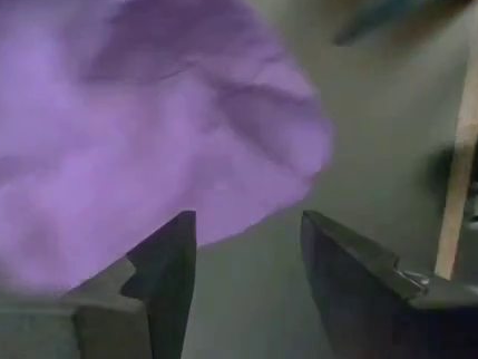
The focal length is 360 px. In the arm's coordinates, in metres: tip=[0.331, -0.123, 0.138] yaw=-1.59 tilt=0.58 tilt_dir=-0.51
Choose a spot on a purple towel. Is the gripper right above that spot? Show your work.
Purple towel: pixel (91, 90)
Going straight down, the gripper lands at: (172, 222)
Offset right in the picture: about -0.050 m
Offset up in the picture: about 0.059 m
Picture right, in the arm's axes = (cos(yaw), sin(yaw)) = (cos(-1.59), sin(-1.59)) = (-0.019, -1.000)
Picture up, in the arm's axes = (-sin(yaw), cos(yaw)) = (1.000, -0.019)
Move = offset right * picture right + offset up * picture up = -0.050 * (-0.019, -1.000) + 0.059 * (1.000, -0.019) = (0.060, 0.049) m
New position = tip + move = (0.331, -0.123) + (0.060, 0.049) = (0.391, -0.074) m
Distance to move = sqrt(0.060^2 + 0.049^2) = 0.077 m
Lined up (within 0.02 m)? 0.077 >= 0.02, so no
